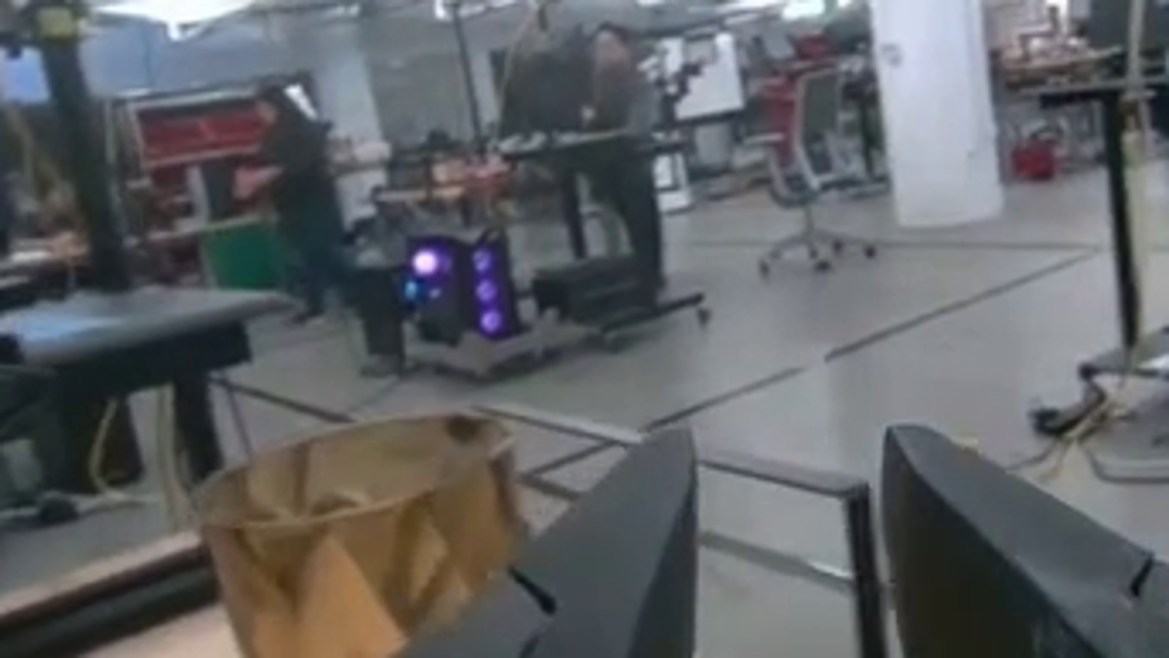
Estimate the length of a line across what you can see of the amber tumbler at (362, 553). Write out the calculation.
True span ~ 8.4 cm
Edges: (222, 600), (516, 502)
Apparent span = sqrt((516 - 222)**2 + (600 - 502)**2) = 310 px
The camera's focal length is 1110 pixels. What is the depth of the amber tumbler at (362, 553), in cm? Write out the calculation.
Depth = focal length * true span / apparent span = 1110 * 8.4 / 310 = 30.1 cm
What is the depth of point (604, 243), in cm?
464.9
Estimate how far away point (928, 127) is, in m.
5.266
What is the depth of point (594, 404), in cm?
380.8
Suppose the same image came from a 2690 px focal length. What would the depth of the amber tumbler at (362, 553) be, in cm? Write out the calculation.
Depth = focal length * true span / apparent span = 2690 * 8.4 / 310 = 72.9 cm
